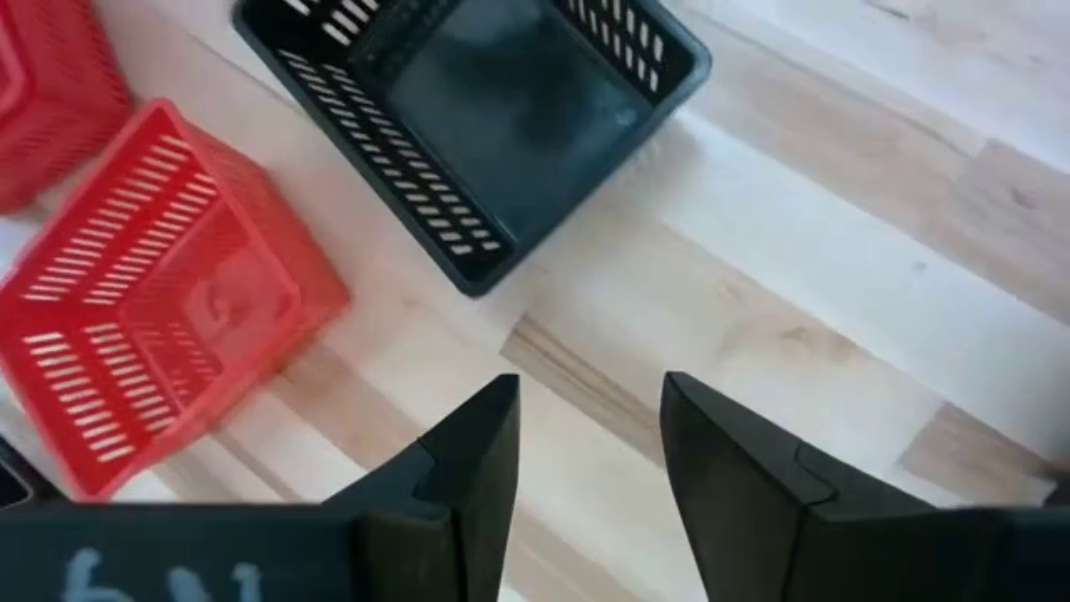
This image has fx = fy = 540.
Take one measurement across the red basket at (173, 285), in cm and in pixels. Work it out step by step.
Physical size ~ 15.0 cm
Opposite edges: (24, 403), (270, 184)
Apparent size = sqrt((270 - 24)**2 + (403 - 184)**2) = 329 px
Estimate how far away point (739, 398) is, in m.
0.221
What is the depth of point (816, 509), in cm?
5.6
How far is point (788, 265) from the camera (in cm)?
21.4
